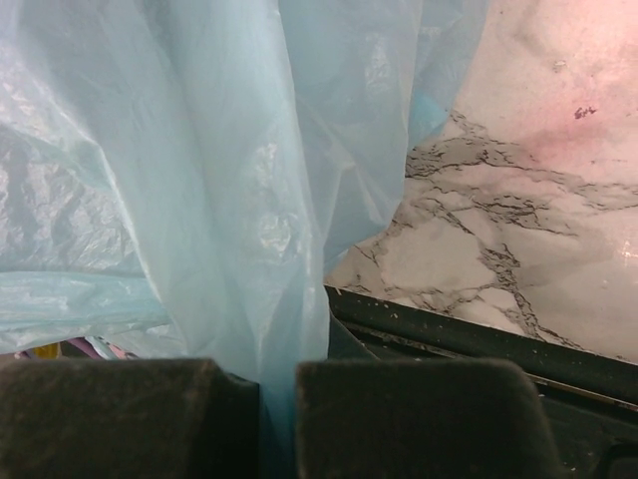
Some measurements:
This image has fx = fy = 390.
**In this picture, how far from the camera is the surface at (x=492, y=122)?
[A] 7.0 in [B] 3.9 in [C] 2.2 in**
[A]

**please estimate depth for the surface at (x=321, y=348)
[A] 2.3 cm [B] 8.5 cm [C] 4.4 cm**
[B]

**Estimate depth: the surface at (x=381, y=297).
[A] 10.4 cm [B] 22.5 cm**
[B]

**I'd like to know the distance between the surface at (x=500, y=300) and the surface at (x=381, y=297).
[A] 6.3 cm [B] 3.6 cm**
[A]

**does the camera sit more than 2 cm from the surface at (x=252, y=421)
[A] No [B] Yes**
[B]

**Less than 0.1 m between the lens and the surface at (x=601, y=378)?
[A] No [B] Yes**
[A]

